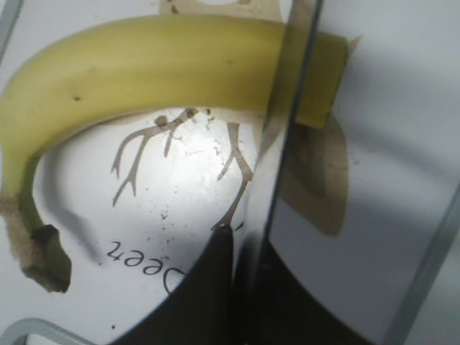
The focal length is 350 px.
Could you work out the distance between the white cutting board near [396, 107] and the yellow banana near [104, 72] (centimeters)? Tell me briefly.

My estimate is 11.8 cm.

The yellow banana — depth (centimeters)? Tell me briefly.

12.7 cm or so.

